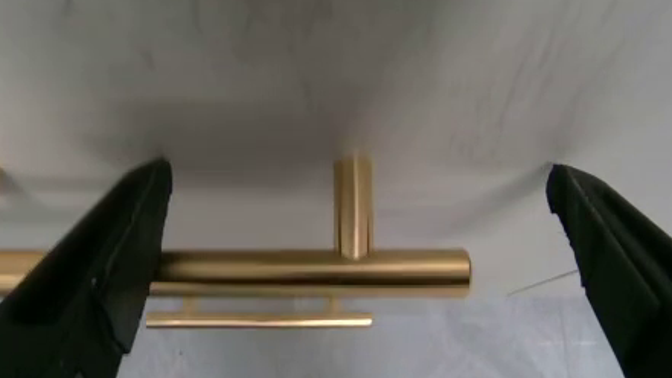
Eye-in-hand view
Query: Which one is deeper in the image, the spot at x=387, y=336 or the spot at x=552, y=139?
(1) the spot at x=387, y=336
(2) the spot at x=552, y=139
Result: (1) the spot at x=387, y=336
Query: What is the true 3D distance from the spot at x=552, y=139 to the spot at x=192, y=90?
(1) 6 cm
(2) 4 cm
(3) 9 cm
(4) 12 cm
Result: (3) 9 cm
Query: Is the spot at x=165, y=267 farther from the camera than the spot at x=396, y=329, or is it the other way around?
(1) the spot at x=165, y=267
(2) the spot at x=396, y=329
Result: (2) the spot at x=396, y=329
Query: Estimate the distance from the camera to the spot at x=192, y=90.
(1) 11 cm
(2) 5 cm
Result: (1) 11 cm
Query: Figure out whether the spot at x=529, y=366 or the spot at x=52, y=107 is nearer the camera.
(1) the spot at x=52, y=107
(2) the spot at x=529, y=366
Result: (1) the spot at x=52, y=107
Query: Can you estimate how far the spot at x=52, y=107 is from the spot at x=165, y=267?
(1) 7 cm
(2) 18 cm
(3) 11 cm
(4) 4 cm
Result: (4) 4 cm
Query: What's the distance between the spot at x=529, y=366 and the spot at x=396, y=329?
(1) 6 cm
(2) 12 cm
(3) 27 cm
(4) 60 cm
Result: (2) 12 cm
